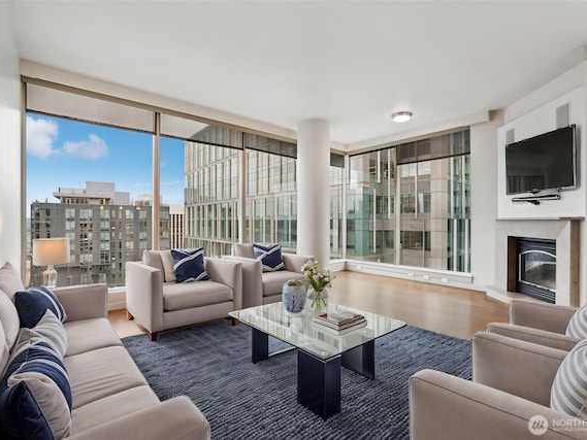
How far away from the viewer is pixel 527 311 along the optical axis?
80.0 inches

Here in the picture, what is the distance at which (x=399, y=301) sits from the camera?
4456 millimetres

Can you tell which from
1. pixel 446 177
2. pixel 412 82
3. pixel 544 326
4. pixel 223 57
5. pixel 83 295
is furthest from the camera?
pixel 446 177

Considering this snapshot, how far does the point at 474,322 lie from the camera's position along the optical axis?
3564 millimetres

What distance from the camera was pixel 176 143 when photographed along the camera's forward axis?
4.62 meters

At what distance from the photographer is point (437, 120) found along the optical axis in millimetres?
5208

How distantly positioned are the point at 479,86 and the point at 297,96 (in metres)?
2.24

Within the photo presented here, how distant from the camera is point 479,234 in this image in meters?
5.05

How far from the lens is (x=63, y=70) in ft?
11.5

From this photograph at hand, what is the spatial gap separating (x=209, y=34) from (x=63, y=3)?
1.09 meters

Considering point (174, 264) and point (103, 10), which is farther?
point (174, 264)

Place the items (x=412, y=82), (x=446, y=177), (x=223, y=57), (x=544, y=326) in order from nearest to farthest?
1. (x=544, y=326)
2. (x=223, y=57)
3. (x=412, y=82)
4. (x=446, y=177)

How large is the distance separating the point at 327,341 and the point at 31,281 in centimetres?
350

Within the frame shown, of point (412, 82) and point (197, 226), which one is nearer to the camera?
point (412, 82)

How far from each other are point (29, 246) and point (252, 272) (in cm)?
247

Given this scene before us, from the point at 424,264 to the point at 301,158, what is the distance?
3.04 metres

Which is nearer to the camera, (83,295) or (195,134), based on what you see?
(83,295)

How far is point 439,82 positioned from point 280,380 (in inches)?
145

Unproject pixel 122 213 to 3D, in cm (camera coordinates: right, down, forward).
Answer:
(-226, -8, 418)

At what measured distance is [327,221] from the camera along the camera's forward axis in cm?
538

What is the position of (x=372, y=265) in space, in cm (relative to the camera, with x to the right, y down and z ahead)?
(164, 94, 658)

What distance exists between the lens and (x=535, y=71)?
3.53 m

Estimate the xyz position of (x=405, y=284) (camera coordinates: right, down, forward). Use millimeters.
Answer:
(1953, 1131, 5535)
